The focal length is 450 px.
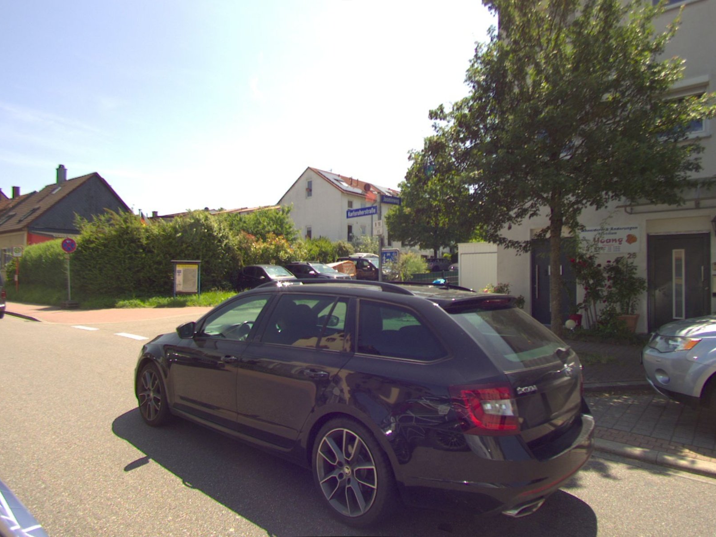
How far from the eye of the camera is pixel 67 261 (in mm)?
19505

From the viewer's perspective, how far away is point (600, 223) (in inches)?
396

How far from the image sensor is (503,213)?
25.9 feet

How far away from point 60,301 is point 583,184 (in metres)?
20.8

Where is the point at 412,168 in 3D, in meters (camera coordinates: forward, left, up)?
(8.32, -1.01, 1.81)

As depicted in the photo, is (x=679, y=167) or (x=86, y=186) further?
(x=86, y=186)

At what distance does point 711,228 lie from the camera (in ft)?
29.3

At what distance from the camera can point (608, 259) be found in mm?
9985

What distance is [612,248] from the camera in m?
9.93

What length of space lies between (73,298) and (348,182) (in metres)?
41.4

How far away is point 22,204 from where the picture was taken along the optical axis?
138 ft

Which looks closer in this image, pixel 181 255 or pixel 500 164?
pixel 500 164

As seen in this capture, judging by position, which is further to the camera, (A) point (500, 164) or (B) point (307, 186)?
(B) point (307, 186)

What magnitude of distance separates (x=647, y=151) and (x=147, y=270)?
19.0 metres

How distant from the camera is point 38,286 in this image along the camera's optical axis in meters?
24.2

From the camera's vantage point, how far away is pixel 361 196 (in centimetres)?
5327

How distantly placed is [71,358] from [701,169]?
1126 cm

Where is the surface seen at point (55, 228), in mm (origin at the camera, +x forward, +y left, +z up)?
(33514, 23000, 3003)

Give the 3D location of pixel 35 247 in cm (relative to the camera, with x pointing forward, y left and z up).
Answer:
(2601, 1909, 119)

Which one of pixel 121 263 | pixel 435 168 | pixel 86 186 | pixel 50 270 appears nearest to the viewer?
pixel 435 168

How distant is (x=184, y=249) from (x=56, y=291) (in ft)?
23.2

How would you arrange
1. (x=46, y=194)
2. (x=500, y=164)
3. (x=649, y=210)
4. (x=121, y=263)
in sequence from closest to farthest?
(x=500, y=164), (x=649, y=210), (x=121, y=263), (x=46, y=194)

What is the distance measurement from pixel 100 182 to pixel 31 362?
33.4 metres
